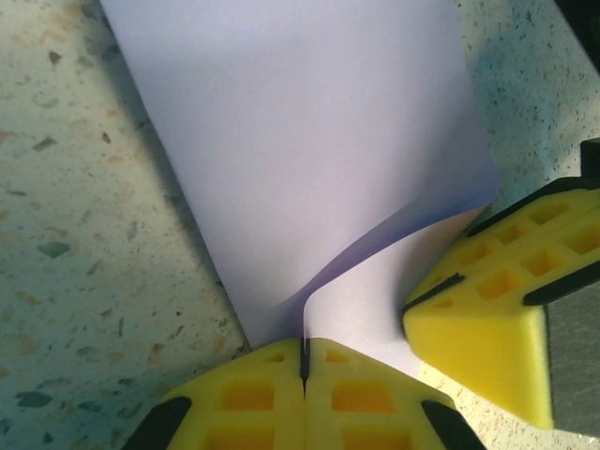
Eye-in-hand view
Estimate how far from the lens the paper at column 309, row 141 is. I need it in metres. 0.089 metres
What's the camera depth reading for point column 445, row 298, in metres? 0.102 metres
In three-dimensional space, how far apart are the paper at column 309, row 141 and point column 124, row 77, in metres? 0.042 metres
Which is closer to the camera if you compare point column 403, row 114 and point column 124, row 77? Point column 124, row 77
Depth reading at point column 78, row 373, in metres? 0.067 metres
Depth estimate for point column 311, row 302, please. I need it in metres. 0.094 metres
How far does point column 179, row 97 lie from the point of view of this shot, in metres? 0.070 metres
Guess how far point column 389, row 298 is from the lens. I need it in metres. 0.110 metres
